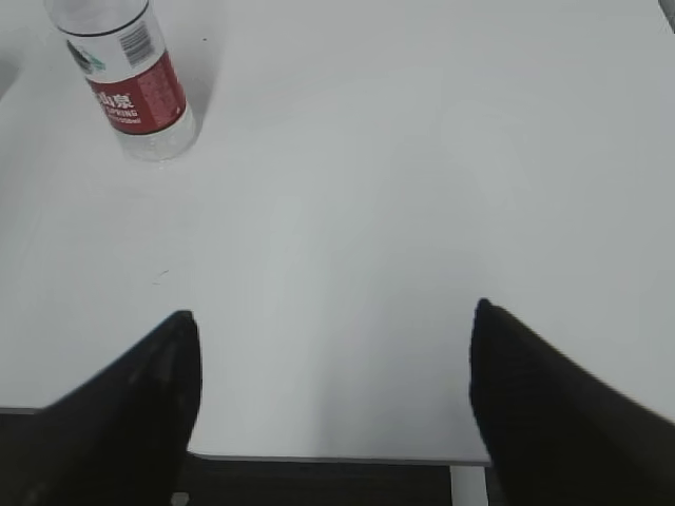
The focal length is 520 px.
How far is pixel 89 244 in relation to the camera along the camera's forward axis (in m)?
0.386

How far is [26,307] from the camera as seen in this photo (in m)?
0.360

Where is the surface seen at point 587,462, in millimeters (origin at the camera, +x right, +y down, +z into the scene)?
(33, 31, 70)

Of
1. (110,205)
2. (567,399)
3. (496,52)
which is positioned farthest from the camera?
(496,52)

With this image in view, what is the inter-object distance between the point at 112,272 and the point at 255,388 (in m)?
0.139

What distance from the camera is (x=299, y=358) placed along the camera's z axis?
0.331m

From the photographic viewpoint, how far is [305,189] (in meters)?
0.407

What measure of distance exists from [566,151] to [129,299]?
350 mm

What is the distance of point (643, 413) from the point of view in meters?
0.077

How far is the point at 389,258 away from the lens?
1.210ft

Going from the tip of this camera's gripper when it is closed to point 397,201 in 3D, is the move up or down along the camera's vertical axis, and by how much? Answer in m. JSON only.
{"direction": "up", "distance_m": 0.050}

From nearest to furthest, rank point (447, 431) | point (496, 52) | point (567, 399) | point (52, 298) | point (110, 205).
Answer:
point (567, 399), point (447, 431), point (52, 298), point (110, 205), point (496, 52)

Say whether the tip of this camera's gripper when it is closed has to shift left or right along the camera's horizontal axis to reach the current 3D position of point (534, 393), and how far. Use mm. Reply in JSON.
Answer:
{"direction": "right", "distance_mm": 34}

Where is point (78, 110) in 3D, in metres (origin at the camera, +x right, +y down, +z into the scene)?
(-0.233, -0.111, 0.466)

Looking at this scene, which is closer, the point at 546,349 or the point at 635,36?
the point at 546,349

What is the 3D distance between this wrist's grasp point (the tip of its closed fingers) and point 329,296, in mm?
234

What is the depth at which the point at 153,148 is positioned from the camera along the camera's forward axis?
41.8cm

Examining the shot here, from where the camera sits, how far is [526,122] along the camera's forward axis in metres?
0.435

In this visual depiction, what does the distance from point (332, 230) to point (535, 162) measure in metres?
0.171

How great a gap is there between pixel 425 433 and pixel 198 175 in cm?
25.9

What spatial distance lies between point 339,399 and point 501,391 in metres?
0.228

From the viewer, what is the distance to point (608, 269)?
357 millimetres

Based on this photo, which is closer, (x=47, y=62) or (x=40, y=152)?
(x=40, y=152)

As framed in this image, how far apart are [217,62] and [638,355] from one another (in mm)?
421

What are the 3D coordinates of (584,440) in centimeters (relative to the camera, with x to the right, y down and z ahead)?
(3.3, 2.8, 7.1)

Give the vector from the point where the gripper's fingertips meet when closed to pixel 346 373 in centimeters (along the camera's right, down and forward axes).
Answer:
(0.5, 6.2, 20.4)

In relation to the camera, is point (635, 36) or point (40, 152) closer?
point (40, 152)
